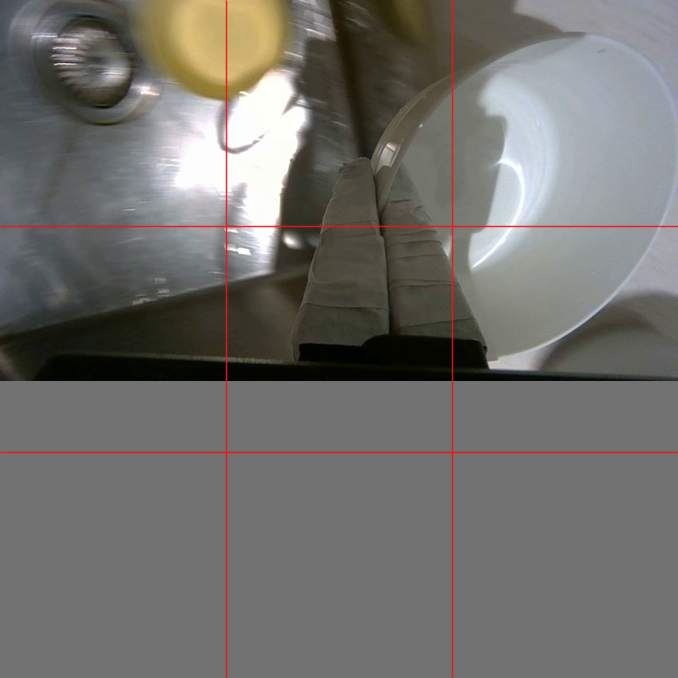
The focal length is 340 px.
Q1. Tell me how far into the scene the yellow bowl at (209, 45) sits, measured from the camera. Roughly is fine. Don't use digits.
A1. thirteen inches

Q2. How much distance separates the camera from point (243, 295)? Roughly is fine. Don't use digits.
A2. sixteen inches

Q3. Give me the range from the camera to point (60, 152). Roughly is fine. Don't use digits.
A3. fourteen inches

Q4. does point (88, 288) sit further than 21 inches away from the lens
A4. nope

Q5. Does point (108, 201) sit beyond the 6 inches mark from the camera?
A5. yep

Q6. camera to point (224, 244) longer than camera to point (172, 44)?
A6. yep

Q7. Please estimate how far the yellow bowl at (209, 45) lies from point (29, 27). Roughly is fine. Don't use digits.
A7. six inches

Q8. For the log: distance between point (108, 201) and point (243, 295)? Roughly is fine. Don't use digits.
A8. seven inches

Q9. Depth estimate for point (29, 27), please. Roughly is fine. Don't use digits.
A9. twelve inches

